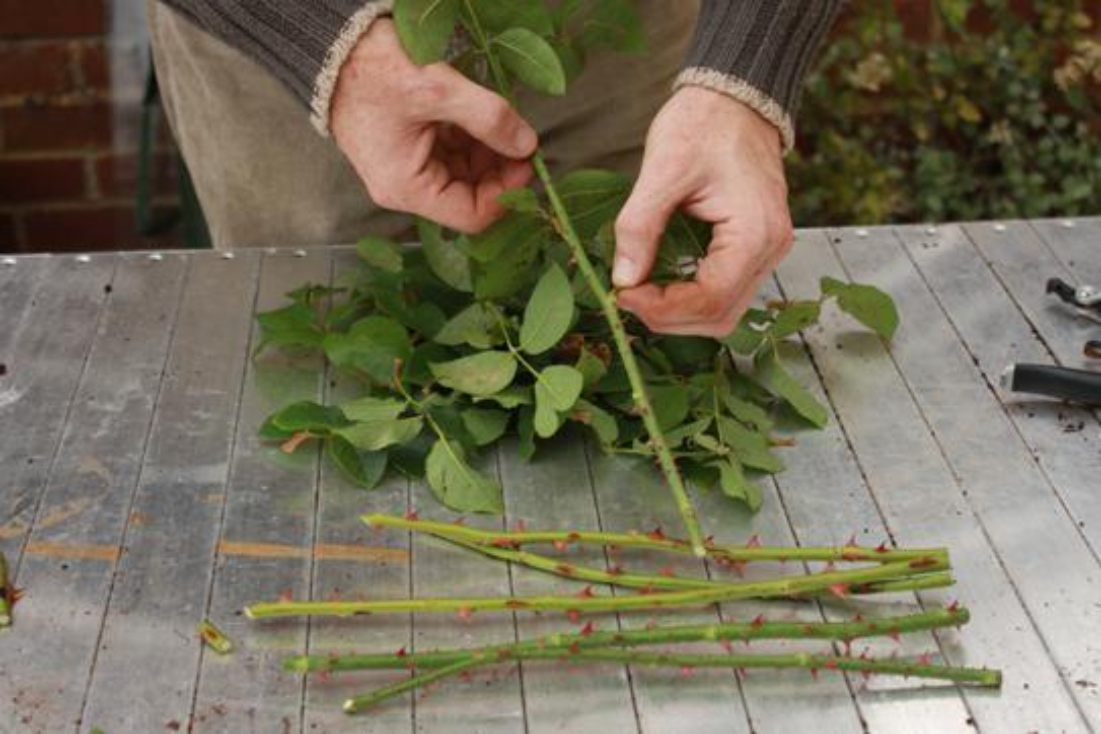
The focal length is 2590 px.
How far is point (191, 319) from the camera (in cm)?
145.5
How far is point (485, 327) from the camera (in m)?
1.361
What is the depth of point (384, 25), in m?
1.307
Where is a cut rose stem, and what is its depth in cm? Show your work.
Pixel: (623, 601)
Edges: (246, 613), (945, 564)
Size in the image = √((945 − 246)² + (613 − 564)²) = 701 px
Physical size ≈ 33.0 cm
Depth = focal length × physical size ÷ size in the image = 2590 × 33.0 ÷ 701 = 121.9 cm
